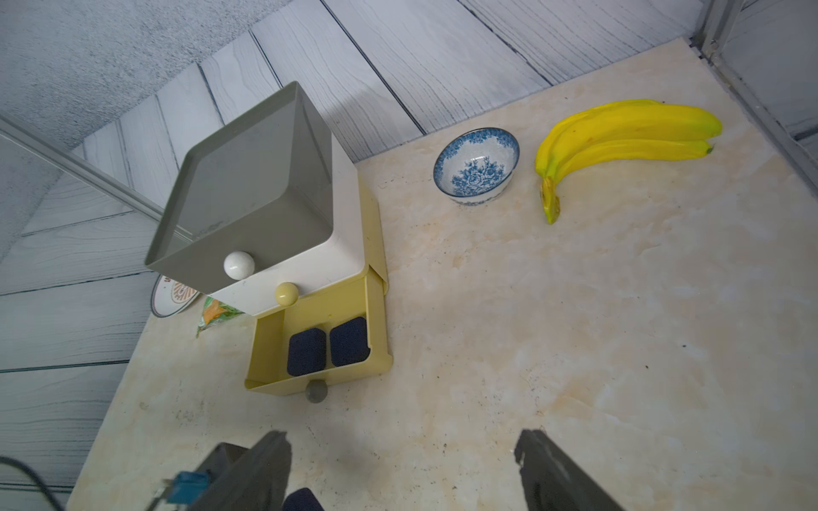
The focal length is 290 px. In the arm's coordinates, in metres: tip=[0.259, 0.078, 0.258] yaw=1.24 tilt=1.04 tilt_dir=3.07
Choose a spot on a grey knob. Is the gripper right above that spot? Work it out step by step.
Grey knob: at (316, 387)
Spot straight below the gripper: (503, 444)
Error right in the picture ≈ -0.215 m
Error up in the picture ≈ 0.057 m
Picture right, in the arm's axes = (cos(yaw), sin(yaw)) = (cos(1.24), sin(1.24)) = (0.325, 0.946)
Picture up, in the arm's axes = (-sin(yaw), cos(yaw)) = (-0.946, 0.325)
Move = error right · picture right + error up · picture up = -0.215 · (0.325, 0.946) + 0.057 · (-0.946, 0.325) = (-0.124, -0.185) m
Target = tip + move = (0.259, 0.078) + (-0.124, -0.185) = (0.135, -0.107) m
Distance to move = √((-0.124)² + (-0.185)²) = 0.223 m
Lined up (within 0.02 m)? 0.223 ≥ 0.02, so no
